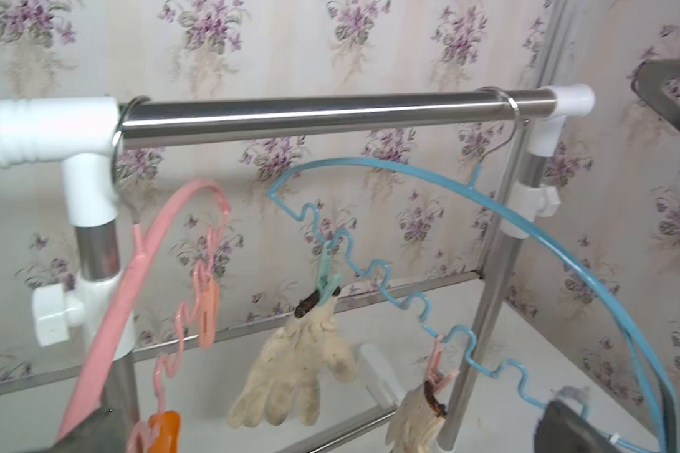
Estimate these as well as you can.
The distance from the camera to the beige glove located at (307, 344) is 48.8 cm.
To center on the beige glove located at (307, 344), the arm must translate left.
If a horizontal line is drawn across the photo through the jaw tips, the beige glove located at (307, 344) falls above it.
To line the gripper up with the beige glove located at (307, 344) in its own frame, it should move 2.7 cm to the left and 28.4 cm down.
